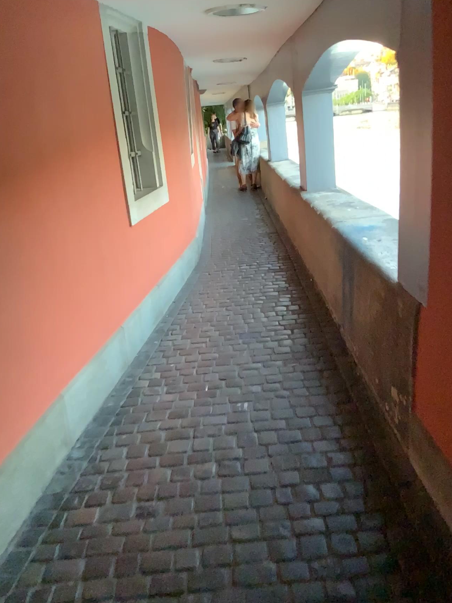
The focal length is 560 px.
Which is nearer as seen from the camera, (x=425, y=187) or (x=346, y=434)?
(x=425, y=187)

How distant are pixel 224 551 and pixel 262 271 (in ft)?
10.6

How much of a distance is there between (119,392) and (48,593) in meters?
1.33

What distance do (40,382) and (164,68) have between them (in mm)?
3077

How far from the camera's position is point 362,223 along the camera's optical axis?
3.27 meters

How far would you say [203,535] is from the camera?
1886 millimetres

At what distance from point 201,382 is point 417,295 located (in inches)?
53.2

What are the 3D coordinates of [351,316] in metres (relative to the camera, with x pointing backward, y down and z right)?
(-3.04, 0.08, 0.68)

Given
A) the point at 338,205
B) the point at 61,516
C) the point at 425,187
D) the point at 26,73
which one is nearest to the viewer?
the point at 425,187

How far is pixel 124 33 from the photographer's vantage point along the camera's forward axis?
11.6 ft

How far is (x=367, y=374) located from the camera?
2.74m

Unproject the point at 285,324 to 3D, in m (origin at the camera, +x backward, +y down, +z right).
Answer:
(-3.68, 0.15, 0.39)

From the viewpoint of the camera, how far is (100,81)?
10.1 feet

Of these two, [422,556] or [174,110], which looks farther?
[174,110]

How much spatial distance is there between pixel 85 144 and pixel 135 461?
1568 millimetres

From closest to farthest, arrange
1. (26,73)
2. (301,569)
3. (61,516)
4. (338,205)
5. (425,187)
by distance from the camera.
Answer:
1. (301,569)
2. (425,187)
3. (61,516)
4. (26,73)
5. (338,205)

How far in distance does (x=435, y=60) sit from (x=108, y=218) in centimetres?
203

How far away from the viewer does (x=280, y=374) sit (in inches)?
118

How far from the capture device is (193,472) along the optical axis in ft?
7.34

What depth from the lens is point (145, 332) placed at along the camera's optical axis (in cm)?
371

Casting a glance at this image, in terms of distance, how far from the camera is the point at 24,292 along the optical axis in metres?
2.15

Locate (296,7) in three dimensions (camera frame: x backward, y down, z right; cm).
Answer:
(-362, -189, 45)

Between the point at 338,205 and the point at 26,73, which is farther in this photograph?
the point at 338,205
